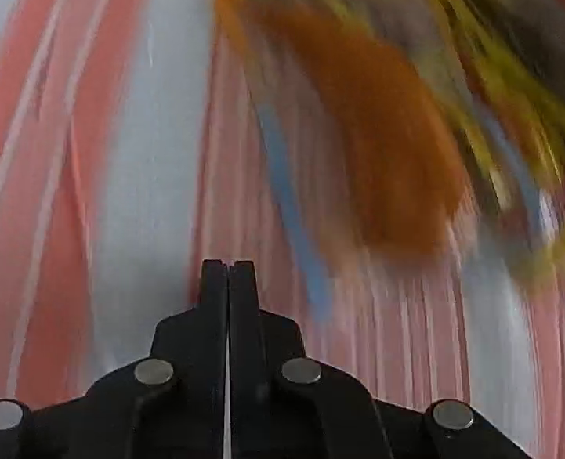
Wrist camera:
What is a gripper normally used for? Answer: It is used for grasping and holding objects.
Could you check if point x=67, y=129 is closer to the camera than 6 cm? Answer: nope
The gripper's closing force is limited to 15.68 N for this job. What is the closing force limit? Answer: The closing force limit is 15.68 N.
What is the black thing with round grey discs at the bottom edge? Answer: A robot gripper
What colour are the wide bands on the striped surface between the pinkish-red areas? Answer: Pale grey
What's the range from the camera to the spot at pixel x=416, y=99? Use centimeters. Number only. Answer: 14.1
